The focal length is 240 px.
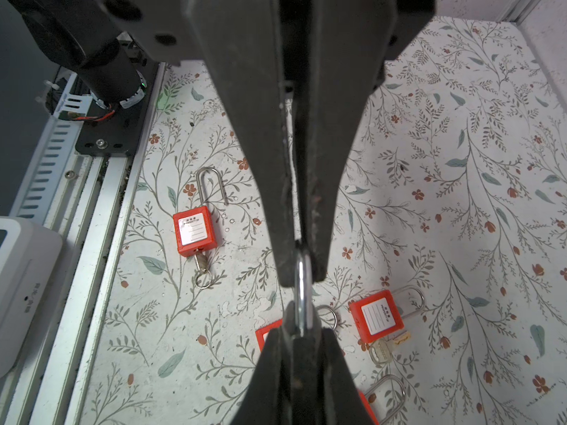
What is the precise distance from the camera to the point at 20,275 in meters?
0.244

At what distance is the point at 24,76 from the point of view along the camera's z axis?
0.373 metres

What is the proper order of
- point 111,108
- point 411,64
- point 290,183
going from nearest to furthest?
point 290,183
point 111,108
point 411,64

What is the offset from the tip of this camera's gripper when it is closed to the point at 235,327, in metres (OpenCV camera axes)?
(-0.057, 0.068, 0.170)

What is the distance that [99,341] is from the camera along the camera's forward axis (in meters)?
0.260

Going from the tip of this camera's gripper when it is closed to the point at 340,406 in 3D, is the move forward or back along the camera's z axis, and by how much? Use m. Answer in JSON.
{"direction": "back", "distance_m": 0.038}

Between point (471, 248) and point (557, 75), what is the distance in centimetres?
45.2

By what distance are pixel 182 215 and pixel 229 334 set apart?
135 millimetres

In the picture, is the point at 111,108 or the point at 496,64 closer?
the point at 111,108

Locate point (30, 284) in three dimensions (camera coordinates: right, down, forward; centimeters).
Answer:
(-24.4, 6.5, 25.4)

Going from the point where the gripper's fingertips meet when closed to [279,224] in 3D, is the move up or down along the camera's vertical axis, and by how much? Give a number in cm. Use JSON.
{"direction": "up", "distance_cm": 4.4}

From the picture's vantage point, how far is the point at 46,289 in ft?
0.910

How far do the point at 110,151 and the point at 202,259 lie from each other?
0.613ft

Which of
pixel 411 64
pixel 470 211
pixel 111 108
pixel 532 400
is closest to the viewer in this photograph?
pixel 532 400

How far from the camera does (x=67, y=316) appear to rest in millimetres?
267

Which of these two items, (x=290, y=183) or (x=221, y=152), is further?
(x=221, y=152)

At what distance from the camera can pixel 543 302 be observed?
27.7cm

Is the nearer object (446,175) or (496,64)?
(446,175)

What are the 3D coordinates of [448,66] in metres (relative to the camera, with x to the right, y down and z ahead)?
(0.311, -0.258, 0.416)

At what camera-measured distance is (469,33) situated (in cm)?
45.2

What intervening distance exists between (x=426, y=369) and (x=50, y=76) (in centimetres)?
62.0

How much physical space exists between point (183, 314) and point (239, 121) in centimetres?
26.0

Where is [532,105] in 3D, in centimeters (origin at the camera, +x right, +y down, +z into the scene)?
(45.2, -18.2, 39.0)

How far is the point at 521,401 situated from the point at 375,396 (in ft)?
0.529

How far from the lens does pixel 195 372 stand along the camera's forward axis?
25.1 cm

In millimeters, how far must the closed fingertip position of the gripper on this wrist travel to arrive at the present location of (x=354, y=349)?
199

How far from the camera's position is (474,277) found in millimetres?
286
